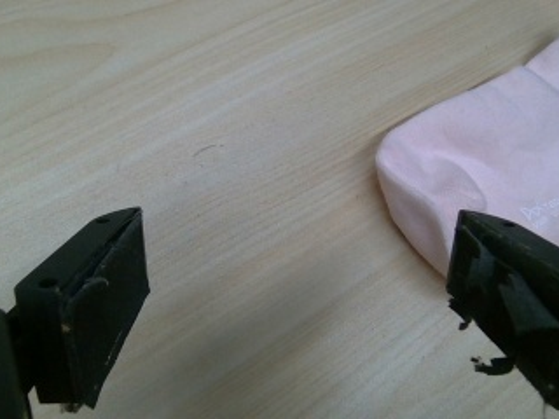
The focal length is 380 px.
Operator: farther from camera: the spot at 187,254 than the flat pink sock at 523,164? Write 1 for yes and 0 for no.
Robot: 0
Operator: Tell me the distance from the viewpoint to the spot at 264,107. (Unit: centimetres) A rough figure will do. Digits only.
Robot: 16
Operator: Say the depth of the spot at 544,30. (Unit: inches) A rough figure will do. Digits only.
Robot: 8
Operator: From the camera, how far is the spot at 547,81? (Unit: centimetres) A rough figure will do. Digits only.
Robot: 19
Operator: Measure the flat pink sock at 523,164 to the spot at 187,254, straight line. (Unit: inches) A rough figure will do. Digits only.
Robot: 6
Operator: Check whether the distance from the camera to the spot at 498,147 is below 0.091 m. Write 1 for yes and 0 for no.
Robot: 0
